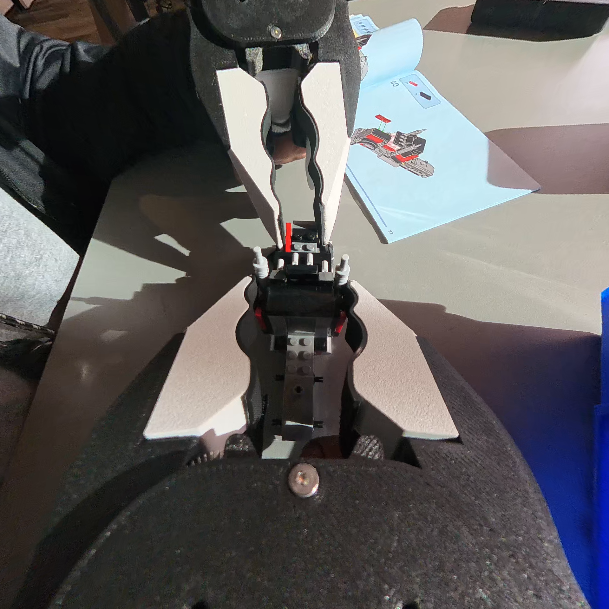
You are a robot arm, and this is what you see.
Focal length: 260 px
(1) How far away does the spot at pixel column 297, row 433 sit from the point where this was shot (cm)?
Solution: 13.3
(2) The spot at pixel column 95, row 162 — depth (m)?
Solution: 0.251
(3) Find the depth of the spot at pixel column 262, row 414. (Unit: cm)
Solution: 15.4
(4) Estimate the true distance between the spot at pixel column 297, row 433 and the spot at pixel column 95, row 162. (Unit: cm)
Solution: 31.1
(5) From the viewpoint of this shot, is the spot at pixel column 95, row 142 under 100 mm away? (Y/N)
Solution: N.
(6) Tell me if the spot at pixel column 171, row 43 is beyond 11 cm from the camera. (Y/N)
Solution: Y.
